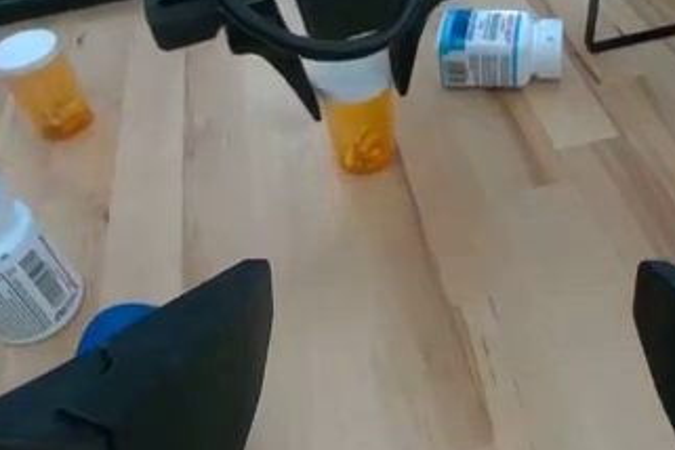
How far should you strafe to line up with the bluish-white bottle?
To line the gripper up with the bluish-white bottle, it needs to move 5.3 cm right.
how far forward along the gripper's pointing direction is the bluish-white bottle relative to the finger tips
The along-axis distance from the fingertips to the bluish-white bottle works out to 34.9 cm.
